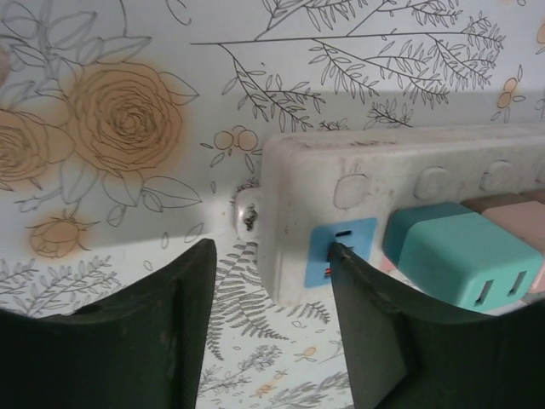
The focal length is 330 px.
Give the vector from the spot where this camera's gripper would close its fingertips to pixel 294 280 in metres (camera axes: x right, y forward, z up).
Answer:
(0.010, 0.001, -0.015)

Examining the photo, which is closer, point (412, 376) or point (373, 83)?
point (412, 376)

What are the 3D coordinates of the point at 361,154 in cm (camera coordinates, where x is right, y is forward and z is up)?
(3.6, 13.2, 2.0)

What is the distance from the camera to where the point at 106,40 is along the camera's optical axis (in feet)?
0.366

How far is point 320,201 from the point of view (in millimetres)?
133

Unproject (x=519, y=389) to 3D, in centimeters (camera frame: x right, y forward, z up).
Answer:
(2.9, 3.8, -2.1)

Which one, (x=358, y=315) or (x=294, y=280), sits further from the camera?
(x=294, y=280)

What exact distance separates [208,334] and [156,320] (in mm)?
125

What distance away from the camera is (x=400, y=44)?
14.9 cm

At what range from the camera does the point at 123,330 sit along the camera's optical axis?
0.060m

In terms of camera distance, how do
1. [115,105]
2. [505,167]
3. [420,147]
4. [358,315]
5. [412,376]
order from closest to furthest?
[412,376]
[358,315]
[115,105]
[420,147]
[505,167]

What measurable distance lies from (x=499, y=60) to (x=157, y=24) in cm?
17.0

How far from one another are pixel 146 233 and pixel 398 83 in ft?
0.449

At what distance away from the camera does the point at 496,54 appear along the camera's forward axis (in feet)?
0.557

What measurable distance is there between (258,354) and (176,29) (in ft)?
0.614

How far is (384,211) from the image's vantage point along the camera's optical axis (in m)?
0.147

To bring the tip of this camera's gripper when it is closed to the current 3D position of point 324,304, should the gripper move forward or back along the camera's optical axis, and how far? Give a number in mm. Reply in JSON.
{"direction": "forward", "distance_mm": 65}

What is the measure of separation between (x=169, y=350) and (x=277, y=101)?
0.103 m

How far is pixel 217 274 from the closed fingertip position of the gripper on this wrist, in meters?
0.041

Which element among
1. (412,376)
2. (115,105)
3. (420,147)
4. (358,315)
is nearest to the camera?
(412,376)

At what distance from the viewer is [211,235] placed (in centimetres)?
16.1

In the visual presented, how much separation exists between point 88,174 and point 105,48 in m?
0.047

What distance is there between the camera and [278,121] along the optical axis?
146 millimetres

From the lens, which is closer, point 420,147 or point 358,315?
point 358,315

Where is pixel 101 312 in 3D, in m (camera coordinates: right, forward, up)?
(-0.035, 0.069, -0.022)

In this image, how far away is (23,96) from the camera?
0.363 ft

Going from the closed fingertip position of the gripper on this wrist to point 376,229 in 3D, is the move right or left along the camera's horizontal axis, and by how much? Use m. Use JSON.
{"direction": "right", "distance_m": 0.048}
